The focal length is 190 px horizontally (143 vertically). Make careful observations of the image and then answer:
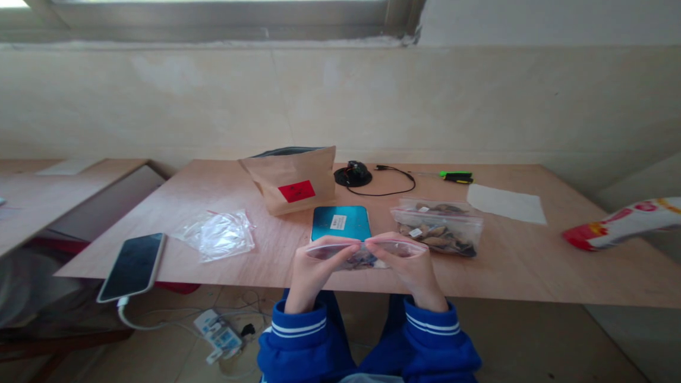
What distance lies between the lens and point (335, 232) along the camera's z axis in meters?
0.403

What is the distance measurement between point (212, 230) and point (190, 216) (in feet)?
0.330

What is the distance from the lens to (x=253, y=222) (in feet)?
1.524

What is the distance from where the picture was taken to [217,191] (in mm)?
567

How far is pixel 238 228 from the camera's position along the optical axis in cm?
44.1

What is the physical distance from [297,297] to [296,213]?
0.290m

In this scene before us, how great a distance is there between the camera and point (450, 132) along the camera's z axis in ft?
1.903

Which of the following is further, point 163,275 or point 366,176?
point 366,176

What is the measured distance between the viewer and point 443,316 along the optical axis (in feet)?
0.727

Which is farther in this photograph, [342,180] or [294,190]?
[342,180]

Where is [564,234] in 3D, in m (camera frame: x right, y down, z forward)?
(0.499, 0.128, 0.422)

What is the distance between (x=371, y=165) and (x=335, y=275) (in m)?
0.466

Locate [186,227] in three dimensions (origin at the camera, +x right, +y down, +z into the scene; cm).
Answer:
(-36.5, 11.5, 43.8)

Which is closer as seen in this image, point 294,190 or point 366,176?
point 294,190

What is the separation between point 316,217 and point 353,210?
0.092 m

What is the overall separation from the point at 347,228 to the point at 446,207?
232 mm

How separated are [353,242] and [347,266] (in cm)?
8.3

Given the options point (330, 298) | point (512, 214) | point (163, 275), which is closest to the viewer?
point (163, 275)

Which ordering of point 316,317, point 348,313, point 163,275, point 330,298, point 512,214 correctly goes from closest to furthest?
1. point 316,317
2. point 163,275
3. point 330,298
4. point 512,214
5. point 348,313

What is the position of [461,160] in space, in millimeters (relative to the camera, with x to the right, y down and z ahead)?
(413, -137, 665)

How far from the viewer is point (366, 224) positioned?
1.383 feet

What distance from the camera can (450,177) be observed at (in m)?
0.595

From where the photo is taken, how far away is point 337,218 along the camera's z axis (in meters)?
0.437
